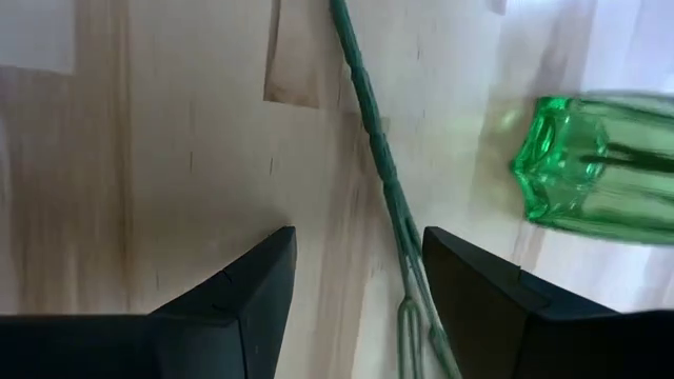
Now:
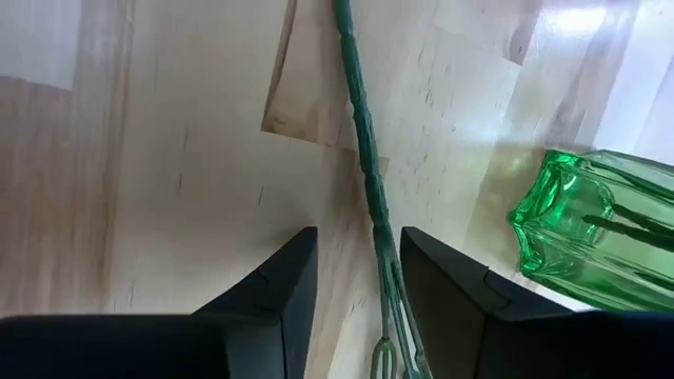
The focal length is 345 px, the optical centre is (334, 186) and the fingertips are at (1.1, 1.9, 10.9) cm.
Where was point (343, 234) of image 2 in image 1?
[354, 198]
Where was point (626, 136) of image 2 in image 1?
[609, 74]
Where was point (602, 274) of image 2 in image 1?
[607, 207]
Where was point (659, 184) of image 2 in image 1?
[652, 113]
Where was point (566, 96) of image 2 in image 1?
[548, 42]
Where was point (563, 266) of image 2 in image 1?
[568, 207]
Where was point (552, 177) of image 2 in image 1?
[545, 123]
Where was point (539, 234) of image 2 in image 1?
[541, 178]
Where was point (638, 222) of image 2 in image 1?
[635, 154]
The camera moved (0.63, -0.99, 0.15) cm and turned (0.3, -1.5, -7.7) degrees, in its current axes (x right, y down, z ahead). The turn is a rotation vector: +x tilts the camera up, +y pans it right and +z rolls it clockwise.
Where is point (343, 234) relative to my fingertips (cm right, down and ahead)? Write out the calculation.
Same point in image 1: (354, 198)
Lens distortion: small
Without the rotation = (354, 198) rotated by (-0.3, 1.5, 7.7) degrees = (361, 203)
Shift in y = 203 - 234 = -31 px
Pixels from centre = 203 - 186 = 17 px
Depth = (focal length * move down - pixels from centre * move ahead) / shift = (345 * (-0.99) - 17 * 0.15) / (-31) = (-341.55 - 2.55) / (-31) = -344.1 / (-31) = 11.1 cm
Right of the camera = (x - centre x) * depth / focal length = (343 - 334) * 11.1 / 345 = 0.3 cm
Down from the camera = (y - centre y) * depth / focal length = (234 - 186) * 11.1 / 345 = 1.5 cm
Offset = (right, down, depth) - fingertips = (0.3, 1.5, 11.1) - (1.1, 1.9, 10.9) = (-0.8, -0.4, 0.2) cm
If I closed now, would that point be between the fingertips? yes
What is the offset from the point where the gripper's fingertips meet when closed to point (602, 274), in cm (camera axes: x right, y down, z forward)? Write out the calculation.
Same point in image 1: (607, 207)
Lens distortion: small
Without the rotation = (607, 207) rotated by (-0.3, 1.5, 7.7) degrees = (617, 247)
Shift in y = 247 - 274 = -27 px
Pixels from centre = 247 - 186 = 61 px
Depth = (focal length * move down - pixels from centre * move ahead) / shift = (345 * (-0.99) - 61 * 0.15) / (-27) = (-341.55 - 9.15) / (-27) = -350.7 / (-27) = 13.0 cm
Right of the camera ≈ 10.3 cm
Down from the camera ≈ 3.4 cm
Offset = (right, down, depth) - fingertips = (10.3, 3.4, 13.0) - (1.1, 1.9, 10.9) = (9.2, 1.5, 2.1) cm
If I closed now, would that point be between the fingertips? no
